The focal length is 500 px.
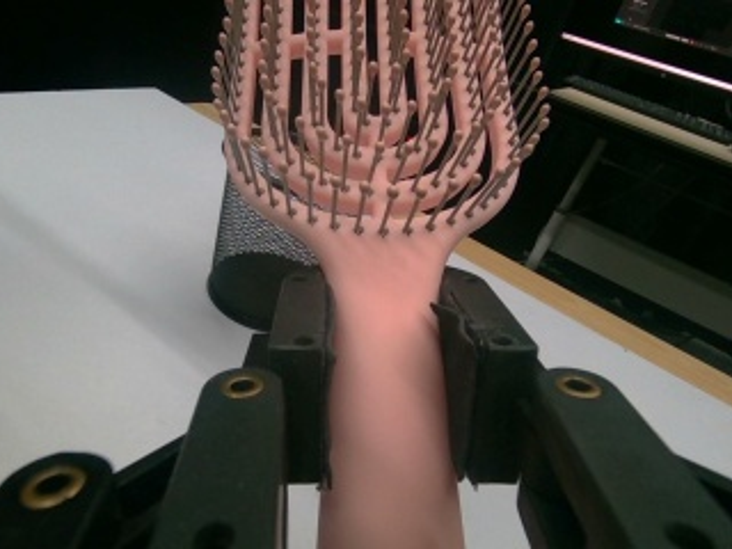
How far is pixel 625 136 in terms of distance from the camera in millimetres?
1021

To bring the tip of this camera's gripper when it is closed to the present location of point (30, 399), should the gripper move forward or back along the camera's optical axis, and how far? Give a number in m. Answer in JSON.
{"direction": "forward", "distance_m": 0.102}

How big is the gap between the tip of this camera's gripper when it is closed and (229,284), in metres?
0.202

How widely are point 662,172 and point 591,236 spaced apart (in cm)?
26.9

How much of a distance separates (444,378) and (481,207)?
35 millimetres

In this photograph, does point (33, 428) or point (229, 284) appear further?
point (229, 284)

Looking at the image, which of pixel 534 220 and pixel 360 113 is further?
pixel 534 220

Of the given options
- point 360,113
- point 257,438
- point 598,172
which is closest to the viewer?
point 257,438

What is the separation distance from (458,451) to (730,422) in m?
0.390

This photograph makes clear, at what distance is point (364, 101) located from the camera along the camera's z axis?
0.316 feet

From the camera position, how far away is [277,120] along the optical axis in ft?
0.312

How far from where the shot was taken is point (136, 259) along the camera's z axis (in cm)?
32.1

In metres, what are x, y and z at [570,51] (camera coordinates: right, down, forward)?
(0.584, -0.639, 1.452)

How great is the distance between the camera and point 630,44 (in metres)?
1.391

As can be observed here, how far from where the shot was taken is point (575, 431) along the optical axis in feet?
0.204

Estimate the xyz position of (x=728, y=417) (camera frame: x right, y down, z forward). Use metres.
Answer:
(0.265, 0.105, 0.378)

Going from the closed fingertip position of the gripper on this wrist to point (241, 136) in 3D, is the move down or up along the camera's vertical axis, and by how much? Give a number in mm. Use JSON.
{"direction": "up", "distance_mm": 35}

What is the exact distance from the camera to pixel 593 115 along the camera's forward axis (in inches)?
40.95

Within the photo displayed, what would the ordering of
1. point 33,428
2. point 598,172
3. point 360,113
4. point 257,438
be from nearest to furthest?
point 257,438, point 360,113, point 33,428, point 598,172

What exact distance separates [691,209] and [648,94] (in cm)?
37.8

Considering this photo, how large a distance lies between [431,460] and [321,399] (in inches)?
0.90

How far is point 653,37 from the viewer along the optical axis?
1.366m

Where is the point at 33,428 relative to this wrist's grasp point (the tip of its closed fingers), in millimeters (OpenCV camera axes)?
(-145, 60, 91)

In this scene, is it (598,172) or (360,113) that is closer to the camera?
(360,113)

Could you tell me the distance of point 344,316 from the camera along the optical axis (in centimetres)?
9.1

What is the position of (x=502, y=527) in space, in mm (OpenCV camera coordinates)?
(64, 120, 238)

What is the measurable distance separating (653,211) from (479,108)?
67.50 inches
